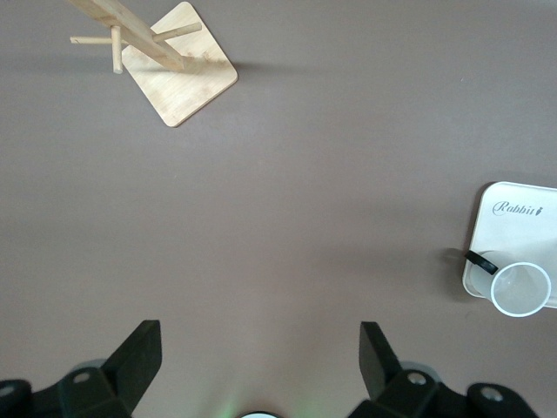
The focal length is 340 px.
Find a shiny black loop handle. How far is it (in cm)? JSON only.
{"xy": [473, 257], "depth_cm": 58.8}
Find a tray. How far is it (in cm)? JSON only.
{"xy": [517, 213], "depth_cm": 61.3}
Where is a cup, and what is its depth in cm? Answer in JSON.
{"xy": [517, 286], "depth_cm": 59.9}
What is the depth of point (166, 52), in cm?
50.7
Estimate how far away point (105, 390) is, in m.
0.102
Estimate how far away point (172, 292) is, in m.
0.673
